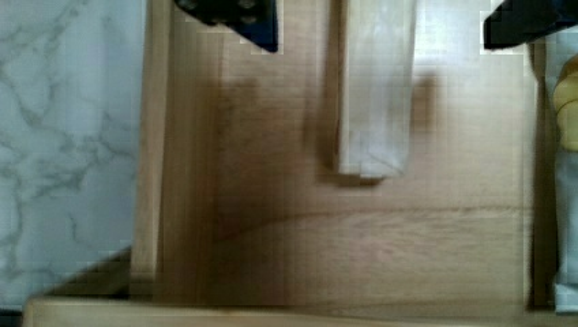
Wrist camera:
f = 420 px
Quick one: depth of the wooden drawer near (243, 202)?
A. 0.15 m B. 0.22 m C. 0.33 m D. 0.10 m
B
